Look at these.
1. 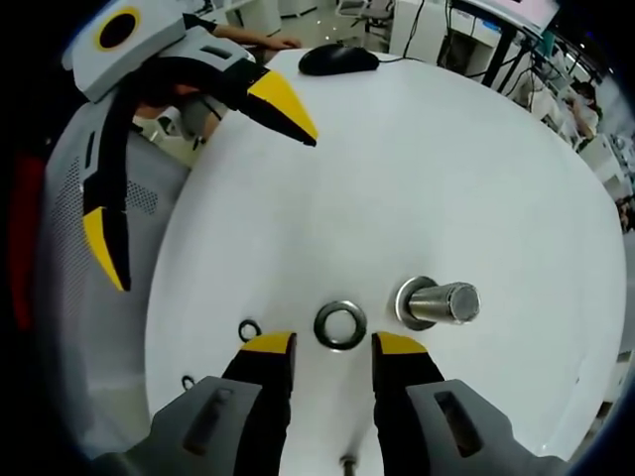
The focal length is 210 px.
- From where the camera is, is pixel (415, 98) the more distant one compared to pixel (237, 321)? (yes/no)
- Yes
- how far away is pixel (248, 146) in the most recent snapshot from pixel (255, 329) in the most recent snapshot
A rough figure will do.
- 167mm
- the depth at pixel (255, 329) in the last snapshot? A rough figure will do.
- 136mm
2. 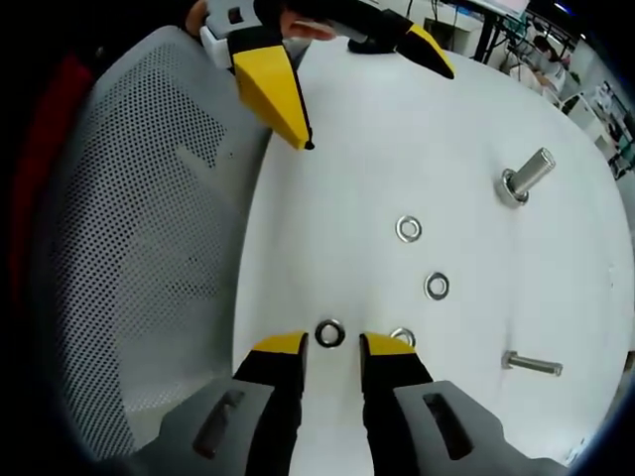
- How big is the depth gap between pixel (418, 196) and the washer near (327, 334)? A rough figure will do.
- 22mm
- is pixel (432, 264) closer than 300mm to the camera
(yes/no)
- Yes
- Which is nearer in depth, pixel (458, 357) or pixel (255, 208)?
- Pixel (458, 357)
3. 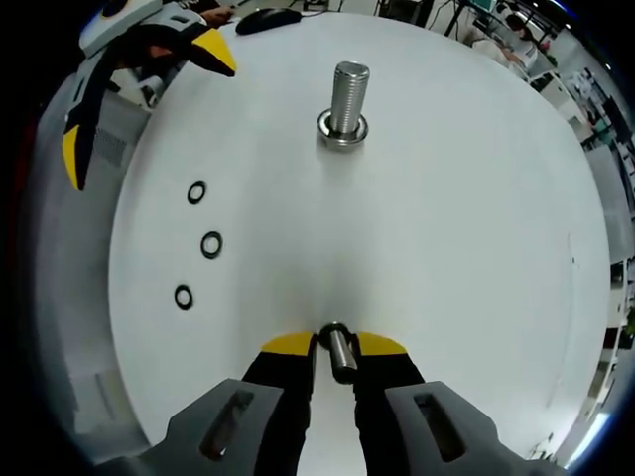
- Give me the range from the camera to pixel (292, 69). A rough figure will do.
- 167mm
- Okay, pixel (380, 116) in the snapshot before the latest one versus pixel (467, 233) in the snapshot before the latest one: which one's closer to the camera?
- Pixel (467, 233) in the snapshot before the latest one
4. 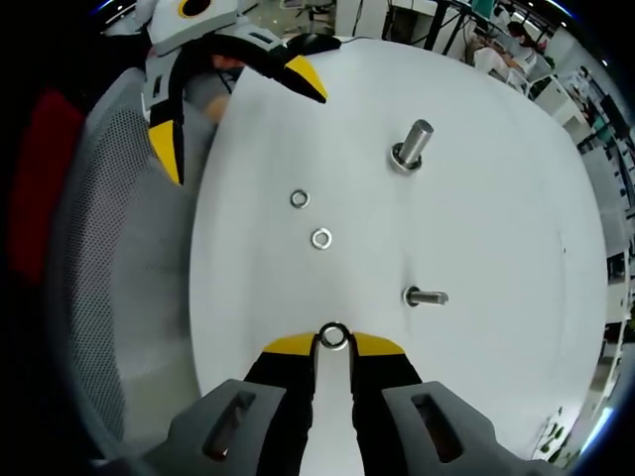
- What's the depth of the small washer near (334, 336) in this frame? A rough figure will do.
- 136mm
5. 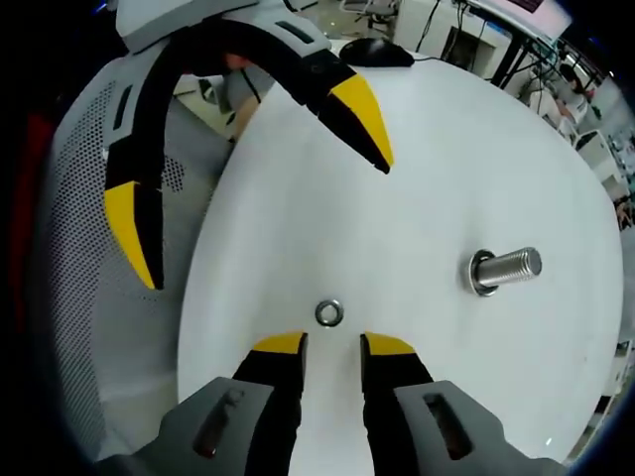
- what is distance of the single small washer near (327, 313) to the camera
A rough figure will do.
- 139mm
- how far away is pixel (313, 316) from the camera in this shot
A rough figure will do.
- 139mm
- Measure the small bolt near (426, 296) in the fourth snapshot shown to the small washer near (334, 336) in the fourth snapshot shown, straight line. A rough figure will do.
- 77mm
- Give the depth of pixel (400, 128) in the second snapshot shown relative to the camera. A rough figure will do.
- 171mm
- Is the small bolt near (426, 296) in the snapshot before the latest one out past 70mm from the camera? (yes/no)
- Yes
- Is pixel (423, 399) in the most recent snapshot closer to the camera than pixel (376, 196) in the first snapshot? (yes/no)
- Yes
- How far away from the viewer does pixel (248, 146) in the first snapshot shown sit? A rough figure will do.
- 183mm
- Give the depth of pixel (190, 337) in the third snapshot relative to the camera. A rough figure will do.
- 119mm
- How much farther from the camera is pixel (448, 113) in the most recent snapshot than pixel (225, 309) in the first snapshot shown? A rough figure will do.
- 45mm
